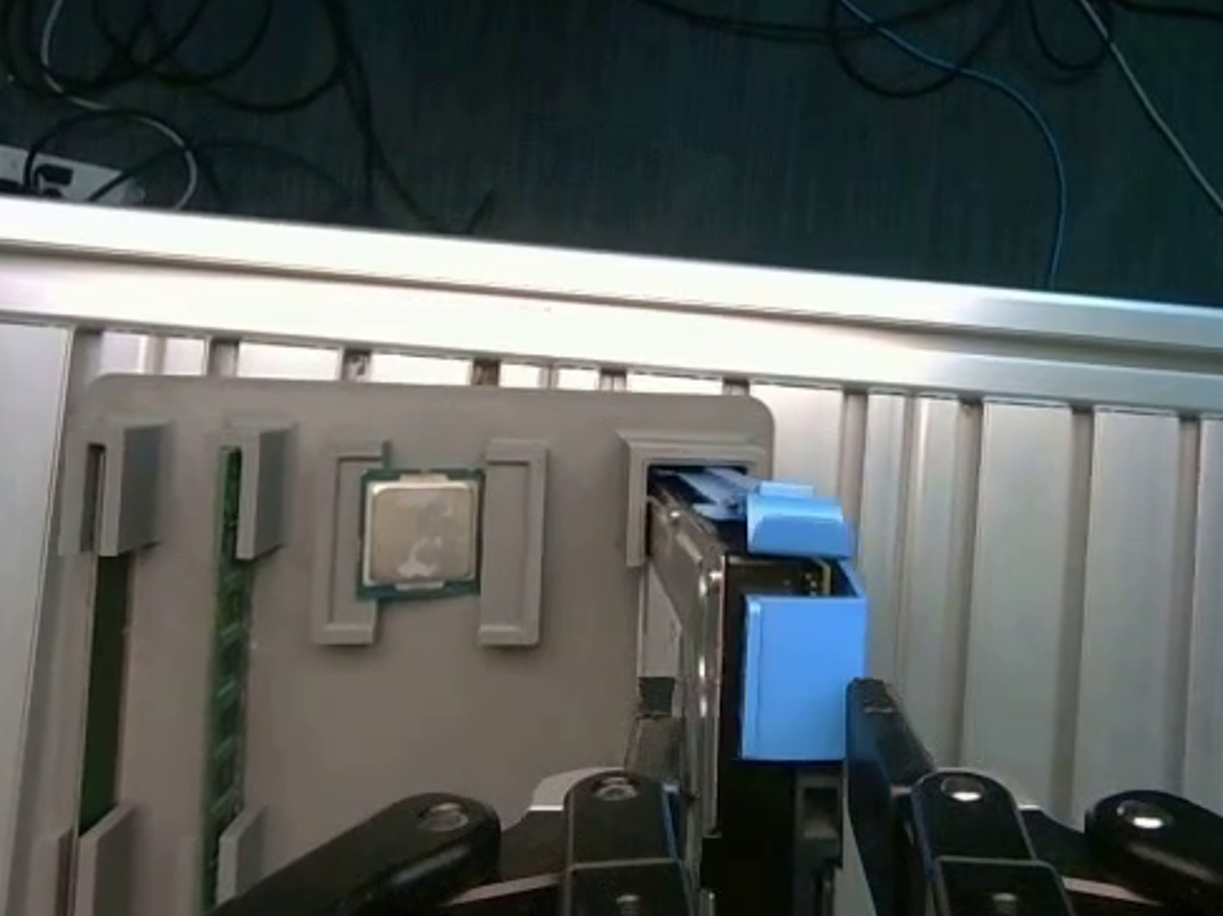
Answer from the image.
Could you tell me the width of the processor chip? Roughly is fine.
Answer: Looks like 32 millimetres.
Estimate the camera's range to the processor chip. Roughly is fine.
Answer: The camera is 293 millimetres from the processor chip.
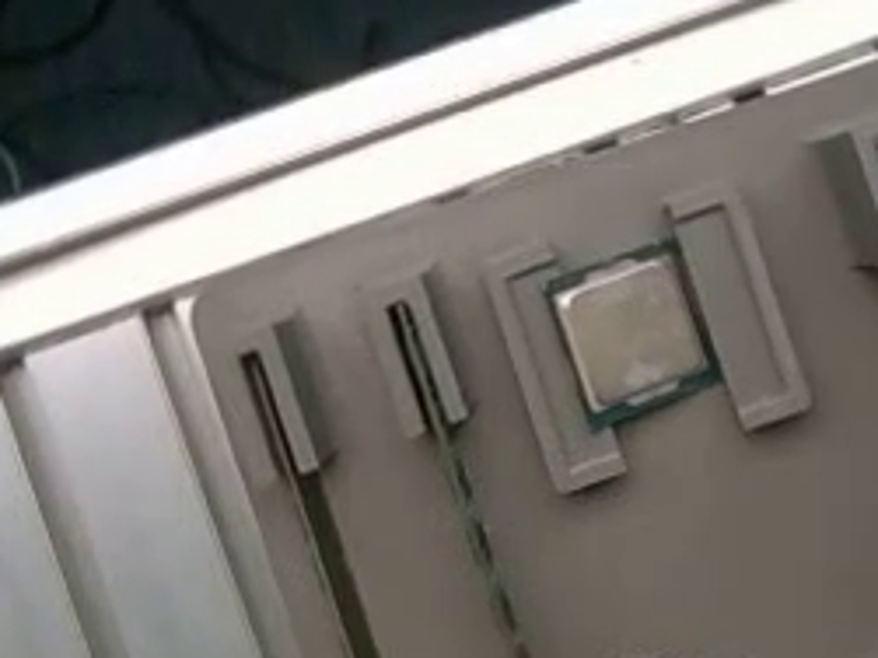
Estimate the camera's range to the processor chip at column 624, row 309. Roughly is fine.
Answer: The camera is 336 millimetres from the processor chip at column 624, row 309.
